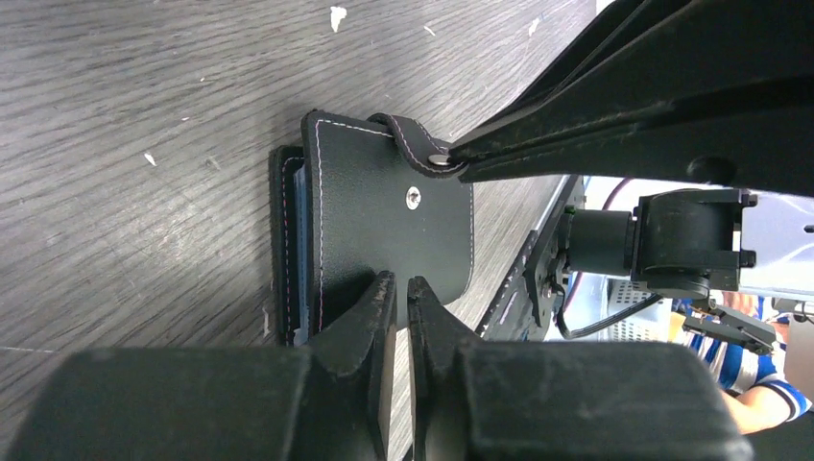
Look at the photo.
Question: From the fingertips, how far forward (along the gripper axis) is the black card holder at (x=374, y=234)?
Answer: Around 9 mm forward.

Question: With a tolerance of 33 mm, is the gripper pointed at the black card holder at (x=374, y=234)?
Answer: Yes.

